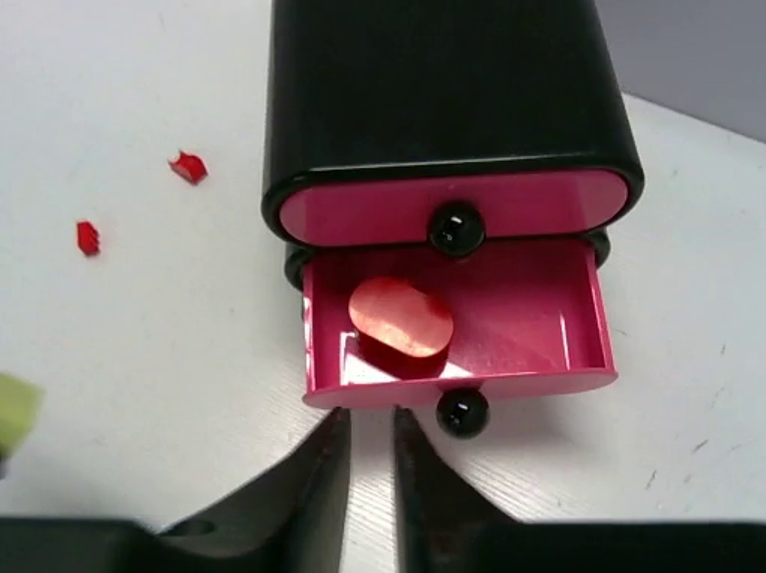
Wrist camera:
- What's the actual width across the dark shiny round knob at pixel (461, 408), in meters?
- Looks like 0.028 meters.
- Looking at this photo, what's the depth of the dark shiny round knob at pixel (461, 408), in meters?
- The depth is 0.323 meters.
